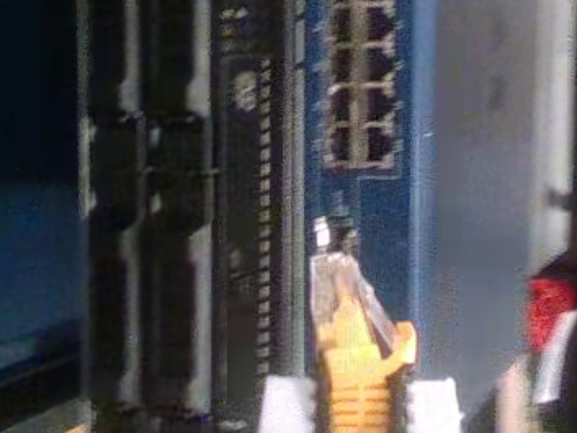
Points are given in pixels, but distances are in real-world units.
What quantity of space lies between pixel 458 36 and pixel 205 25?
102 mm

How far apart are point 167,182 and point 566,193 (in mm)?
629

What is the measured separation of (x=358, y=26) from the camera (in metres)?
0.362

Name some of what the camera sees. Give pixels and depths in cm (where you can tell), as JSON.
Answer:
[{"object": "blue switch", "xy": [362, 43], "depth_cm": 36.2}, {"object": "cable", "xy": [358, 410]}]

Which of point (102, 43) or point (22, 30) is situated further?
point (22, 30)

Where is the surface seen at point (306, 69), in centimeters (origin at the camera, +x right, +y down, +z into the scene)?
(0.7, -5.5, 37.1)

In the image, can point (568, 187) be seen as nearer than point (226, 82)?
No

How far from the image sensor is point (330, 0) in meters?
0.364

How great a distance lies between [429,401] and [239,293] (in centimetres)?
25.7

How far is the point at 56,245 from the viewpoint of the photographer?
1.869 feet

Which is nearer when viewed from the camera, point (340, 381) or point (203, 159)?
point (340, 381)

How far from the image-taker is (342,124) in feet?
1.208

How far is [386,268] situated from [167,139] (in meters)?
0.098

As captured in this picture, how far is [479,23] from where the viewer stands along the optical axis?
426 mm

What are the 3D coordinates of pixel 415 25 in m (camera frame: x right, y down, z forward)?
(0.045, -0.068, 0.351)

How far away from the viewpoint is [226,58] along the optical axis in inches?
14.66

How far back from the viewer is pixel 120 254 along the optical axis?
40.0 centimetres

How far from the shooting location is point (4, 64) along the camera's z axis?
51.4 cm
